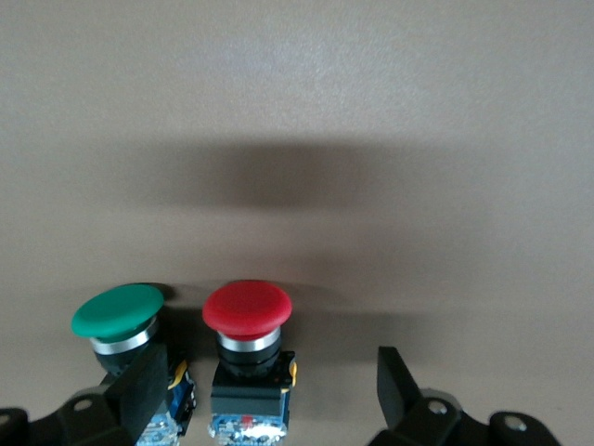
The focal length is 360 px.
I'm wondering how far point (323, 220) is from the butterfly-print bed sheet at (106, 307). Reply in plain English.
I can't spot any butterfly-print bed sheet.
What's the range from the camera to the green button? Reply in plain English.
The green button is at a depth of 15.1 centimetres.
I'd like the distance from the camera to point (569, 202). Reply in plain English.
Along the camera's viewing axis, point (569, 202) is 16.0 centimetres out.
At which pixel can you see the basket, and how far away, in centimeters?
No basket in view, so I can't say.
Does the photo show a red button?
Yes.
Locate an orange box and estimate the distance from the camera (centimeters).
I can't see the orange box here.
